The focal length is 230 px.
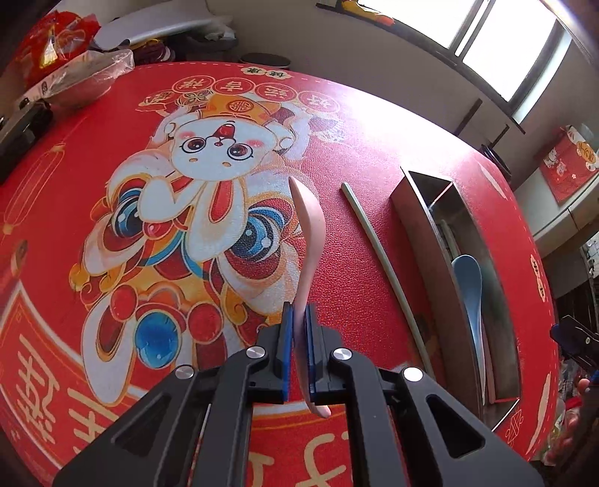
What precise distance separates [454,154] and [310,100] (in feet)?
1.06

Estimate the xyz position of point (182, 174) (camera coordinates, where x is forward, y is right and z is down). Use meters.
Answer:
(0.190, -0.108, -0.070)

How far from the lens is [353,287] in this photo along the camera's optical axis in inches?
6.94

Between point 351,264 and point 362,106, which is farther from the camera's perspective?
point 362,106

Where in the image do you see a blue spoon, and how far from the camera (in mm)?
[468, 285], 172 mm

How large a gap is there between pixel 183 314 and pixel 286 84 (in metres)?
0.40

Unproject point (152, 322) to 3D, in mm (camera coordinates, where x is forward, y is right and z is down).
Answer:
(128, -97, 49)

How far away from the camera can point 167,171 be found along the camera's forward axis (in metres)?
0.19

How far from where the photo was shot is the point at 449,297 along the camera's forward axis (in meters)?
0.16

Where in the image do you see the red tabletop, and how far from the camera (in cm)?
(356,150), 27.1 cm

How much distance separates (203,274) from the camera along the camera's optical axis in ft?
0.50

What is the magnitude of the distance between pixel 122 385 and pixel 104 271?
0.09m

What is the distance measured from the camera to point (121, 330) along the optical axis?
117mm

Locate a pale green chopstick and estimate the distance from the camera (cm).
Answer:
[382, 259], 19.2 cm

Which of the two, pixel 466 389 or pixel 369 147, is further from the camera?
pixel 369 147

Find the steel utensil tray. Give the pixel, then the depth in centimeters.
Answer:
(416,240), 20.5 centimeters

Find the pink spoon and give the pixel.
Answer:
(309, 240)

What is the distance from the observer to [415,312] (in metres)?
0.18

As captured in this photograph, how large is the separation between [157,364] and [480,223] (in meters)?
0.43

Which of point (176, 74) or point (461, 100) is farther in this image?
point (461, 100)

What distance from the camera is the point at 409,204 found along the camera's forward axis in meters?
0.21

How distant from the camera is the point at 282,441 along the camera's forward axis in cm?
11.0
